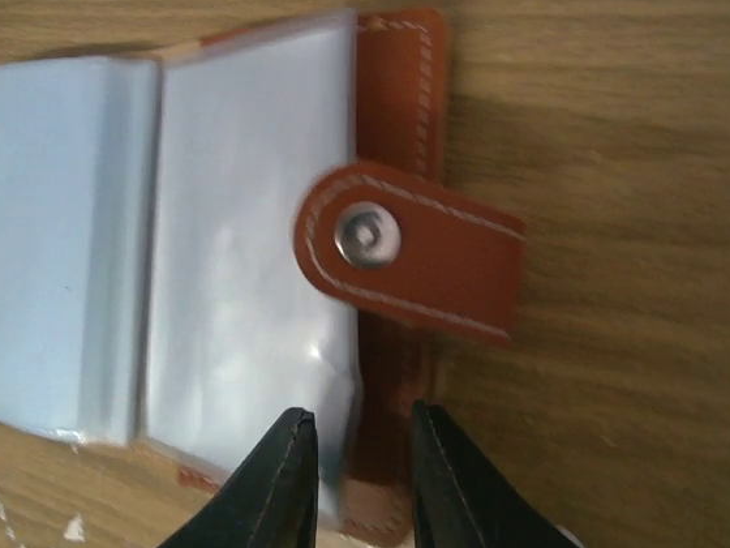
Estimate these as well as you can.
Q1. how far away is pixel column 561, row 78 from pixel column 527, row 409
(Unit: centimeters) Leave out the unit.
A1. 6

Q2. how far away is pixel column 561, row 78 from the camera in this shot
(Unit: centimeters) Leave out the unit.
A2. 9

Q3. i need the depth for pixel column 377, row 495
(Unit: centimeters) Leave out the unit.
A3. 10

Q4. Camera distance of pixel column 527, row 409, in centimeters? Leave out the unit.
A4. 9

